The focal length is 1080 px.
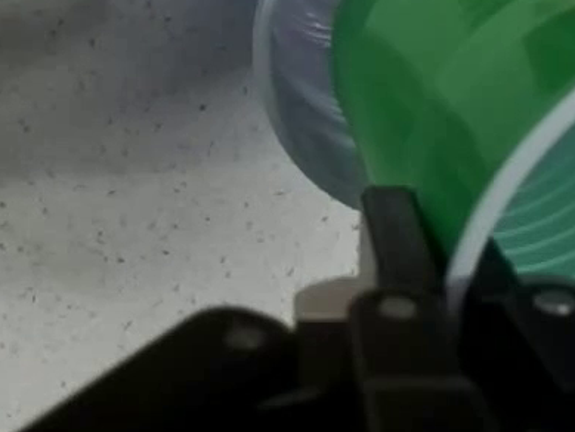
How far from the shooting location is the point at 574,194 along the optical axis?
0.230 m

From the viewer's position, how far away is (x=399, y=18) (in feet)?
0.654

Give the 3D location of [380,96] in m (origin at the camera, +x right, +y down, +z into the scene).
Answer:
(0.016, -0.021, 0.190)

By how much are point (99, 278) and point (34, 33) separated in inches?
3.83

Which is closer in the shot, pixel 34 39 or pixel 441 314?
pixel 441 314

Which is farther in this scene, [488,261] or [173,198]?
[173,198]

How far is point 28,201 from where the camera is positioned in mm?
386

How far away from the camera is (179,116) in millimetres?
382

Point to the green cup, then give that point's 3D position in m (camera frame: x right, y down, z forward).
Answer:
[491, 52], at (0.030, -0.024, 0.159)

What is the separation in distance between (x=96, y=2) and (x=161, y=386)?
267mm

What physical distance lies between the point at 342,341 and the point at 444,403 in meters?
0.028

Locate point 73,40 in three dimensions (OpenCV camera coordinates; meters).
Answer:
(-0.074, -0.060, 0.364)

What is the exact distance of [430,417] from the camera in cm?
10.3

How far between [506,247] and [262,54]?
0.068 meters

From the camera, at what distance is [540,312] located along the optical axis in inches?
5.17

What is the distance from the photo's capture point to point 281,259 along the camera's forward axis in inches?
16.32

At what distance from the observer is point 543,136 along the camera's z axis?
13.7 cm

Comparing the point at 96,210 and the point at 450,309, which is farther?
the point at 96,210
